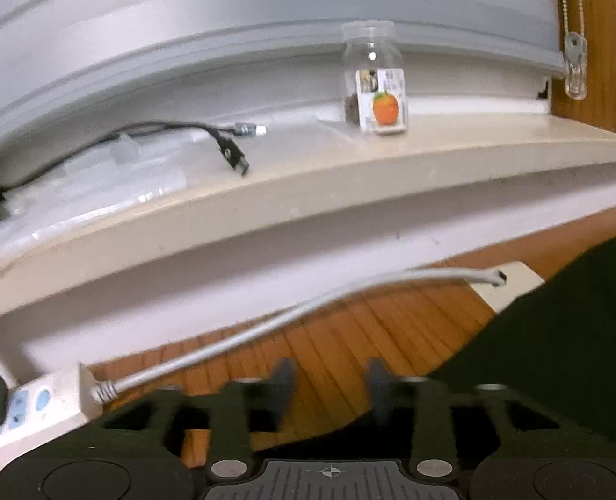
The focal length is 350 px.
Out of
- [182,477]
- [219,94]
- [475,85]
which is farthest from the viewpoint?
[475,85]

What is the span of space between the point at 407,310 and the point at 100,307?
0.219 metres

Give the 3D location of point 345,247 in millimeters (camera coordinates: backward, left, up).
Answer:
(-257, -28, 2)

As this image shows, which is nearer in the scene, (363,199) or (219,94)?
(363,199)

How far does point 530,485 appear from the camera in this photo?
42mm

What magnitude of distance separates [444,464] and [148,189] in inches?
7.31

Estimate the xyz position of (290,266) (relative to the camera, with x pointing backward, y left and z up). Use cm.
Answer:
(-24.8, 1.3, -1.1)

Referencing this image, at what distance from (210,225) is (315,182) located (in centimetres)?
5.9

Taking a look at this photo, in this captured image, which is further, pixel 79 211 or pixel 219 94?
pixel 219 94

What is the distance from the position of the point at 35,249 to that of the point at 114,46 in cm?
15.4

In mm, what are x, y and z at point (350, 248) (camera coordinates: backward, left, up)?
(-258, -31, 1)

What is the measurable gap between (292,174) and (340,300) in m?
0.115

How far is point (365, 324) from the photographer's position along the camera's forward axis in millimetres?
235

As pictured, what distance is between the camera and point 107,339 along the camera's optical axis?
8.77 inches

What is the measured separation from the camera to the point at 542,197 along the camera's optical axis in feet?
0.999

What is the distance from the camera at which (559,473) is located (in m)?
0.042

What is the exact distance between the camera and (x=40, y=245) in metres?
0.151

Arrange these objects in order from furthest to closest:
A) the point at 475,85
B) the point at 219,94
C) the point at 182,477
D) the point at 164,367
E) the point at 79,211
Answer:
the point at 475,85
the point at 219,94
the point at 164,367
the point at 79,211
the point at 182,477

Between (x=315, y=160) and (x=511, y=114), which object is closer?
(x=315, y=160)

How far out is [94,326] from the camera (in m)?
0.216

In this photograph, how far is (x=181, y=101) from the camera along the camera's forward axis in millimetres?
250

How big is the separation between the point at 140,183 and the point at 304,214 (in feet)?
0.326

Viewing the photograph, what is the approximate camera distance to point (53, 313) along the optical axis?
0.201m
